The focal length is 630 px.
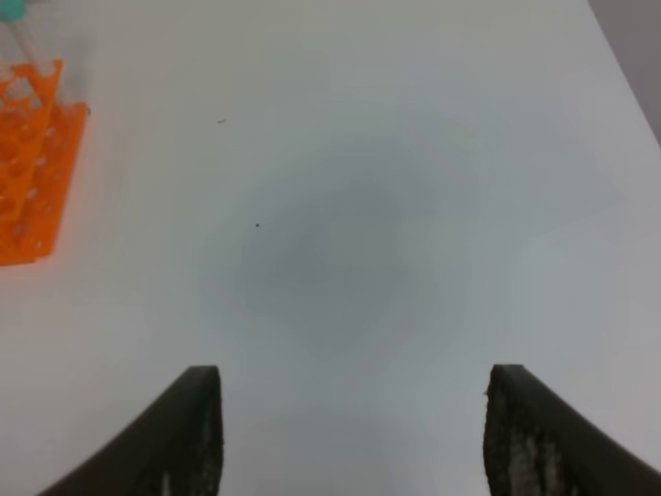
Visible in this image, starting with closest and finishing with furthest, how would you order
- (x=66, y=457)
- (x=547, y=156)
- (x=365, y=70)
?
1. (x=66, y=457)
2. (x=547, y=156)
3. (x=365, y=70)

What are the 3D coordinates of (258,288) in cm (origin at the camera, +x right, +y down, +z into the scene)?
(-5.3, 2.8, 44.6)

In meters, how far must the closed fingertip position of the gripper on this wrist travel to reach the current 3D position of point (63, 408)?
0.05

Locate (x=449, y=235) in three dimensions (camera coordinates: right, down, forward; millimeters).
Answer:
(85, -10, 458)

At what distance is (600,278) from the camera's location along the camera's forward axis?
0.43 meters

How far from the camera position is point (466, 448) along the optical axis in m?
0.37

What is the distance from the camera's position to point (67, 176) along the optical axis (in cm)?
51.7

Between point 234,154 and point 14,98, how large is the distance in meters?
0.19

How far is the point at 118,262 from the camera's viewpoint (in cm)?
47.1

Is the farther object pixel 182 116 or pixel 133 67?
pixel 133 67

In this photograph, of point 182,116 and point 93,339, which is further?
point 182,116

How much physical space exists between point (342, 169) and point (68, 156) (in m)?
0.23

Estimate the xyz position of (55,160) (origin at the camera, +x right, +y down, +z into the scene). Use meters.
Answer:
(-0.227, -0.072, 0.518)

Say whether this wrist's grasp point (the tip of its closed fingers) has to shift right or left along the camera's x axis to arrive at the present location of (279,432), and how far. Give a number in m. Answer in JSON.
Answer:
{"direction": "left", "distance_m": 0.035}

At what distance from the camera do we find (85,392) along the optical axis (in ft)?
0.34

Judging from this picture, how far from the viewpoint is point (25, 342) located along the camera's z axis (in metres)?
0.44

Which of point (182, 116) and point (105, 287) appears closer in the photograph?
point (105, 287)

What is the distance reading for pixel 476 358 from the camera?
401 mm

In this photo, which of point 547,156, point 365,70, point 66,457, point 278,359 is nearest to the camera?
point 66,457

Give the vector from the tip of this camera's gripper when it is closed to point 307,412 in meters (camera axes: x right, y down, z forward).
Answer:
(-0.018, 0.071, 0.270)

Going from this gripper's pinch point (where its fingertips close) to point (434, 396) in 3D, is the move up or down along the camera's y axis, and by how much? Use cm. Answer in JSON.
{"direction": "down", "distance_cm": 6.1}

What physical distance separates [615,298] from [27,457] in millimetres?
401

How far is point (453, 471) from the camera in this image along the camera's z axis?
36.2 centimetres

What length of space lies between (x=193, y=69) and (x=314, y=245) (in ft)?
0.79

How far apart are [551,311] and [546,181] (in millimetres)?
113

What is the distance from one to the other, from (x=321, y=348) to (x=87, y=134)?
0.985 feet

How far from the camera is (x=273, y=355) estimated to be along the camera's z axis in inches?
16.31
